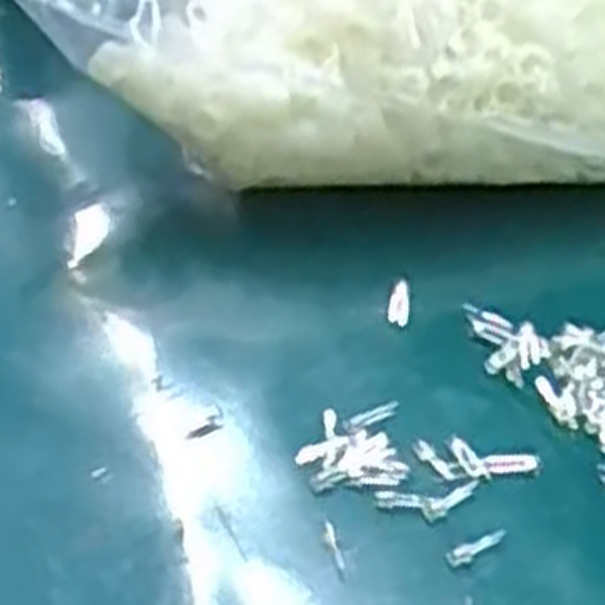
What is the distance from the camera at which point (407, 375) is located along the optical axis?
0.310 meters

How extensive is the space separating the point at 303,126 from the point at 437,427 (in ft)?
0.291

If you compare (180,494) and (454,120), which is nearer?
(180,494)

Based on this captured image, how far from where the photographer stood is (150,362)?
310 millimetres

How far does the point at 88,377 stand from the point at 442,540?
9.7 cm

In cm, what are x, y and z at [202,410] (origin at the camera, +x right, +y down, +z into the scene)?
(-2.3, 2.5, 30.1)

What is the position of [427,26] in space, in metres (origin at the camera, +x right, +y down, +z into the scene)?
(0.031, -0.069, 0.325)

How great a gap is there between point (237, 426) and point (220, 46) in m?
0.106

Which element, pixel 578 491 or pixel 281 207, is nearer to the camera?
pixel 578 491

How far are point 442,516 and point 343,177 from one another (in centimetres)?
10.4

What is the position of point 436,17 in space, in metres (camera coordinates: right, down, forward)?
(0.034, -0.072, 0.325)

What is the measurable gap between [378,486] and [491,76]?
11.2 centimetres

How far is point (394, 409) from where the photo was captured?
30.1 cm

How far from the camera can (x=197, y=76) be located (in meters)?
0.332

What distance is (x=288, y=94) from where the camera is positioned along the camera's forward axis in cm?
32.9

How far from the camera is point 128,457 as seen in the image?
29.2cm

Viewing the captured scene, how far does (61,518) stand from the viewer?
281mm

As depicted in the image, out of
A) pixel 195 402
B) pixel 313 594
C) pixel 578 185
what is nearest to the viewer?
pixel 313 594

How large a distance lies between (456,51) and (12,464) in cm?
15.0

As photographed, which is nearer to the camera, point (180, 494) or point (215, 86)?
point (180, 494)

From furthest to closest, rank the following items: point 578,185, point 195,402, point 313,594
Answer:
point 578,185 → point 195,402 → point 313,594

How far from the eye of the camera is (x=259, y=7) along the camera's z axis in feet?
1.119

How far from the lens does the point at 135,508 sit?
0.281 m
